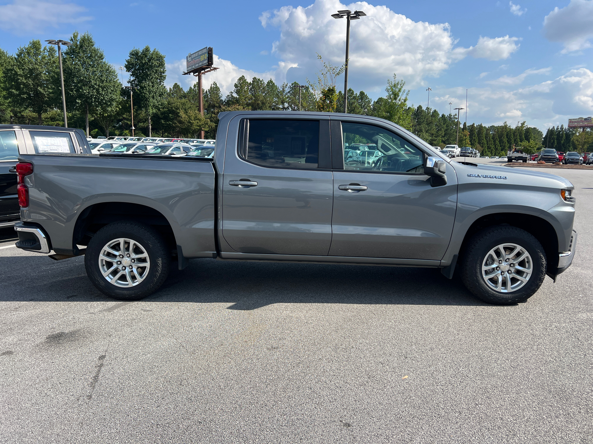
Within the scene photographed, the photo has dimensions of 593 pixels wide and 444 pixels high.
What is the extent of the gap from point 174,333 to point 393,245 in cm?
230

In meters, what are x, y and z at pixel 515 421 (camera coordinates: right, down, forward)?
(1.34, 1.22, 2.61)

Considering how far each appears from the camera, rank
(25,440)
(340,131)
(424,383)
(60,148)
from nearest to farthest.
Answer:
(25,440)
(424,383)
(340,131)
(60,148)

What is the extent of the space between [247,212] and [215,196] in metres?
0.37

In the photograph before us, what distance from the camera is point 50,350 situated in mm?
3457

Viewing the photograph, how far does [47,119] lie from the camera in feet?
195

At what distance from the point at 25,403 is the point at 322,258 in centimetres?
279

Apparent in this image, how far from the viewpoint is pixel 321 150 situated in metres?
4.42

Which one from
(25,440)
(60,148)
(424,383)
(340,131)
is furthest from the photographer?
(60,148)

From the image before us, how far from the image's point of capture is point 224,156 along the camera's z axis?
4430 mm

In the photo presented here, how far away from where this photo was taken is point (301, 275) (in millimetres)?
5637

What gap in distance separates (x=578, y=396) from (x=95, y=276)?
173 inches

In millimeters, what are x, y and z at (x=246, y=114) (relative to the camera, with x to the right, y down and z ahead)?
(-535, -1153, 4590)

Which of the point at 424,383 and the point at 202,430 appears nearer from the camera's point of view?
the point at 202,430

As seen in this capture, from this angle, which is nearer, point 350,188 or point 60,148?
point 350,188

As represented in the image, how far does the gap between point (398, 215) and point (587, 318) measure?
2.13m

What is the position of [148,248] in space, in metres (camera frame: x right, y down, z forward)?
(-1.56, 0.28, 4.51)

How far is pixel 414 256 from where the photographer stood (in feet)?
14.6

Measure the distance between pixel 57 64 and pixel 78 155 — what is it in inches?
2063

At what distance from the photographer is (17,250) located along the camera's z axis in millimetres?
6746

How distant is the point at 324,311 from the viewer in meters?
4.34

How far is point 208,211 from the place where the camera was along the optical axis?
4398mm

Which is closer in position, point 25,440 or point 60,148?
point 25,440
